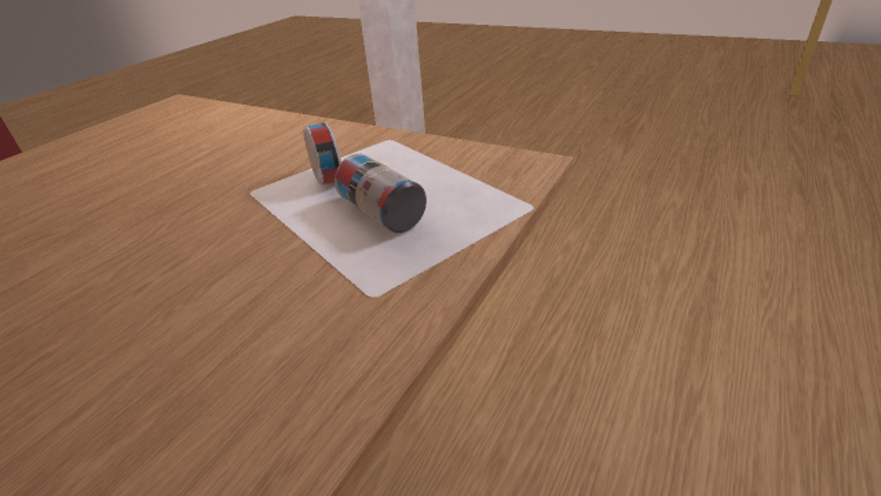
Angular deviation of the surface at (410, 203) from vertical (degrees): 0
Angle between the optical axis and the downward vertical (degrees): 55
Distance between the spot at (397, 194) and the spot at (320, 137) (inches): 7
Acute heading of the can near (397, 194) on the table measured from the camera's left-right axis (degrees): 50
